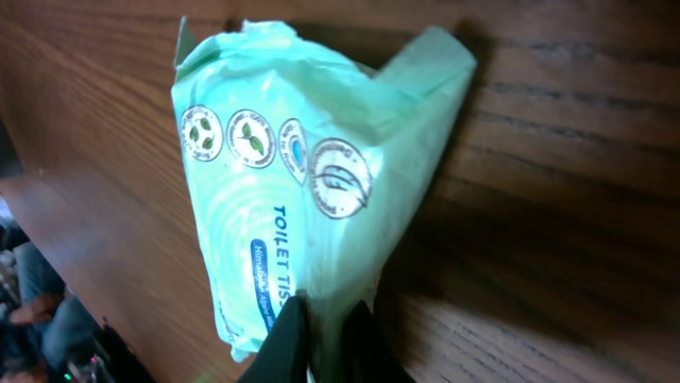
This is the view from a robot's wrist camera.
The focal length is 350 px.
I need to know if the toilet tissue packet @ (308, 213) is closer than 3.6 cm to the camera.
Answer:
No.
